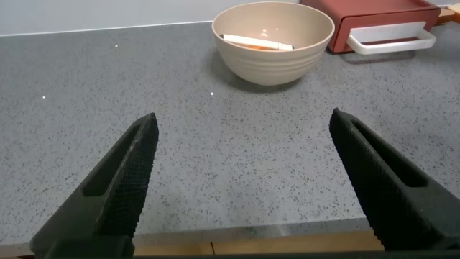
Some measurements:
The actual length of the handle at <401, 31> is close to 0.158 meters.
